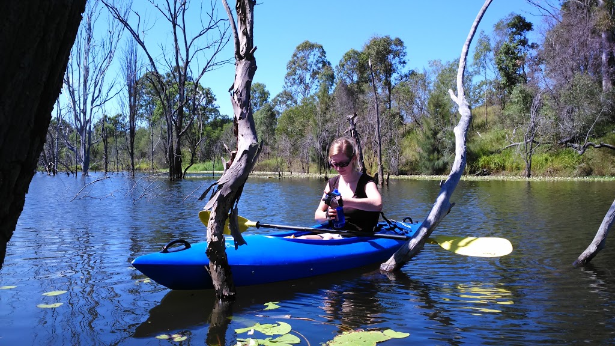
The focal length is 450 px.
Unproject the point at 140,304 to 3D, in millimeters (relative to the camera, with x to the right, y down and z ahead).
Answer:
(-1393, 1097, 3783)

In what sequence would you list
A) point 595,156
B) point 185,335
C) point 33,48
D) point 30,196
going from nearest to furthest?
point 33,48 → point 185,335 → point 30,196 → point 595,156

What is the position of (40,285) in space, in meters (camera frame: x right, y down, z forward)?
(-2.50, 1.06, 4.25)

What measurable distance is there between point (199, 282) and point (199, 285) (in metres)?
0.06

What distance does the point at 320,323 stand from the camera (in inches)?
131

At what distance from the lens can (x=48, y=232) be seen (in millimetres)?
7250

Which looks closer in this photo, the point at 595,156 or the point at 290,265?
the point at 290,265

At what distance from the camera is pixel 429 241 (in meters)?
5.11

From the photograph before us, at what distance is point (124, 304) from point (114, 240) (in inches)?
123

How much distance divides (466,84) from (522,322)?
3587 cm

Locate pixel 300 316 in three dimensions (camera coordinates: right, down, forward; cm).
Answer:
(-5, 111, 350)

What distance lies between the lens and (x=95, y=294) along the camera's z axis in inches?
158

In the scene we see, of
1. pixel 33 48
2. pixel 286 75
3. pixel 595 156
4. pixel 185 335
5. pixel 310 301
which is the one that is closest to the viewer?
pixel 33 48

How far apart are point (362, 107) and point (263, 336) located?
33294 millimetres

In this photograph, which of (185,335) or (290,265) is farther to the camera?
(290,265)

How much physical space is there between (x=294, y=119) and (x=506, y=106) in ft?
59.0

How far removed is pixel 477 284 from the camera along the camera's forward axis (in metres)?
4.45

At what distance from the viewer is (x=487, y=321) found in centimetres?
336

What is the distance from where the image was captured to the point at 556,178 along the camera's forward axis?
22391 millimetres

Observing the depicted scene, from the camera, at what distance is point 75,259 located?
537cm

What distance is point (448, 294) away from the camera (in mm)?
4121

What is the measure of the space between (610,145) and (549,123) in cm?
355

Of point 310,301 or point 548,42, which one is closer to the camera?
point 310,301
